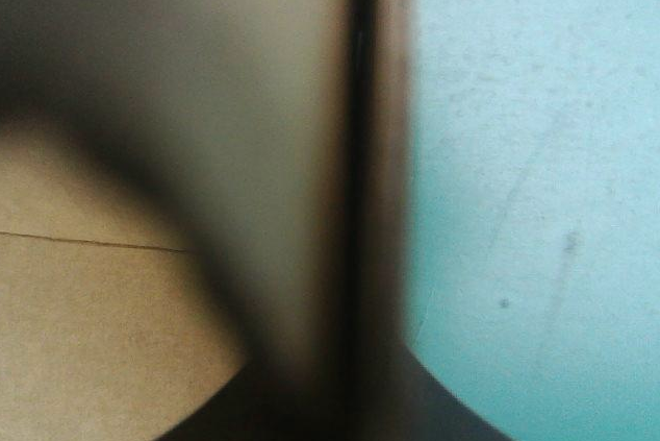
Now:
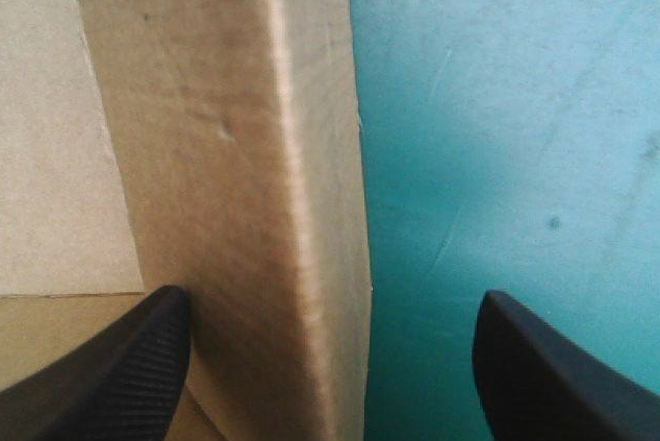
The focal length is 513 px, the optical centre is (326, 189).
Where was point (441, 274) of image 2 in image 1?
[422, 347]
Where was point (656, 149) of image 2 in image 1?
[574, 245]
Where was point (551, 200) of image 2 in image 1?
[500, 285]
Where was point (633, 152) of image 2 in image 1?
[557, 247]
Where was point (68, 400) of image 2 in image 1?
on the gripper
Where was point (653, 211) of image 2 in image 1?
[578, 291]
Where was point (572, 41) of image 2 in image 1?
[501, 168]
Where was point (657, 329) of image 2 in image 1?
[597, 387]
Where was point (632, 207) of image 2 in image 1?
[562, 289]
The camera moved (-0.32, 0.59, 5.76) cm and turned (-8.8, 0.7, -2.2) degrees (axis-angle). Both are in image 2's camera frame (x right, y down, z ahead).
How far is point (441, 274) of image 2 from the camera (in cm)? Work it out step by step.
In image 1: (422, 347)
Lens distortion: small
Without the rotation = (422, 347) rotated by (8.8, -0.7, 2.2) degrees = (408, 267)
Shift in x = 408 - 441 = -33 px
Pixels from centre = 408 - 326 = 82 px
Depth = (focal length * move right - pixels from centre * move ahead) / shift = (513 * (-0.32) - 82 * 5.76) / (-33) = (-164.16 - 472.32) / (-33) = -636.48 / (-33) = 19.3 cm
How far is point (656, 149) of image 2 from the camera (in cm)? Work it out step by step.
In image 1: (574, 245)
Lens distortion: small
Without the rotation = (574, 245) rotated by (8.8, -0.7, 2.2) degrees = (564, 175)
Shift in x = 564 - 656 = -92 px
Pixels from centre = 564 - 326 = 238 px
Depth = (focal length * move right - pixels from centre * move ahead) / shift = (513 * (-0.32) - 238 * 5.76) / (-92) = (-164.16 - 1370.88) / (-92) = -1535.04 / (-92) = 16.7 cm
